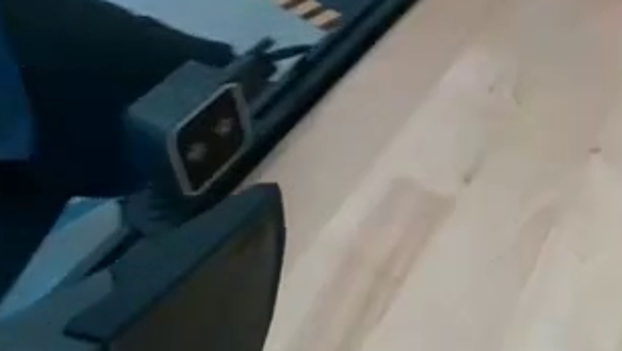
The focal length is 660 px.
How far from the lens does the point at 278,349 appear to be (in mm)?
286

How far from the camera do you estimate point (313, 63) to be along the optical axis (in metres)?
0.38

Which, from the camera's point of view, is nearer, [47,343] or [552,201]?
[47,343]

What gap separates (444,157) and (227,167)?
10.9 cm

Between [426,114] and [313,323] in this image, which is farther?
[426,114]

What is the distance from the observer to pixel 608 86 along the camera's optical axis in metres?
0.36

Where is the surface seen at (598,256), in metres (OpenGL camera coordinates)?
(0.136, -0.040, -0.299)

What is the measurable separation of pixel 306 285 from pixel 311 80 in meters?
0.12

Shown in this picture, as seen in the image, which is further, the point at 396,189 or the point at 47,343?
the point at 396,189

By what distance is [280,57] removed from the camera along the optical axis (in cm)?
35.8

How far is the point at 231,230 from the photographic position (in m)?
0.09

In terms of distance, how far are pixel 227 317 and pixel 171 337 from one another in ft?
0.05

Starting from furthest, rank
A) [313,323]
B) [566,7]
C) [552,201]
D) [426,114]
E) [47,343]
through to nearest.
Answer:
1. [566,7]
2. [426,114]
3. [552,201]
4. [313,323]
5. [47,343]

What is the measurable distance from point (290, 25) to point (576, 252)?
1356mm

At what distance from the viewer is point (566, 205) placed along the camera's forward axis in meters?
0.32

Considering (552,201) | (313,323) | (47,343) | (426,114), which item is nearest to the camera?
(47,343)

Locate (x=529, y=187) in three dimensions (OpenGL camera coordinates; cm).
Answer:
(11.2, -0.7, -32.6)

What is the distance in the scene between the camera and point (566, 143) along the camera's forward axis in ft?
1.12

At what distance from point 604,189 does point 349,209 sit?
13.2cm

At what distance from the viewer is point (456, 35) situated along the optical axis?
397 millimetres

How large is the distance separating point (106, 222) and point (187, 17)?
1.34 metres

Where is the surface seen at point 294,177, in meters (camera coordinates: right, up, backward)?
(-0.007, 0.000, -0.338)

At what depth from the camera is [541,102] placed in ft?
1.18
